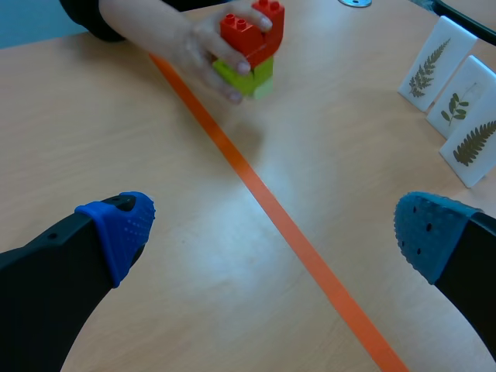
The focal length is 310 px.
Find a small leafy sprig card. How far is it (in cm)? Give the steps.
Position in the image: (450, 42)
Edges: (419, 54), (450, 75)
Size in pixels = √((450 - 419)² + (75 - 54)²) = 37 px
Real size ≈ 4.9 cm
Distance from the camera = focal length · real size / size in pixels = 310 · 4.9 / 37 = 41.1 cm
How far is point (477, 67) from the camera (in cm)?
34.6
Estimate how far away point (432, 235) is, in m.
0.093
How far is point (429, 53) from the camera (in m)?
0.397
